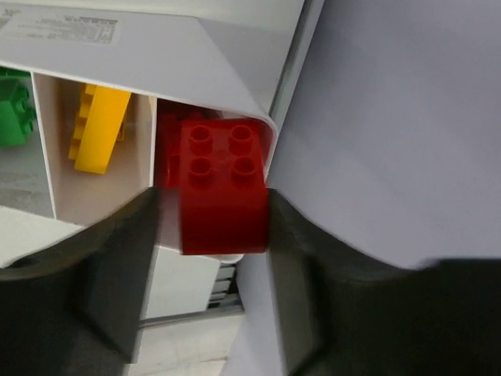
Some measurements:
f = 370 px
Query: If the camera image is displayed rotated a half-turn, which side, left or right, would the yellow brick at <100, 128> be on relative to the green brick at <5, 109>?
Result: left
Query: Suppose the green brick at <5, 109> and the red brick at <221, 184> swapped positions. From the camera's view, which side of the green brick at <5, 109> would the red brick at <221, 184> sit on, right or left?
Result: left
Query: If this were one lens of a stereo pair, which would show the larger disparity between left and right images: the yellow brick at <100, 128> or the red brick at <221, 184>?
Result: the red brick
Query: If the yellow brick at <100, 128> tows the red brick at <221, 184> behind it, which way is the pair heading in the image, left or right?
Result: left
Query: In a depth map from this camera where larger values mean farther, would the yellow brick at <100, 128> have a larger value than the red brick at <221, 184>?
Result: yes
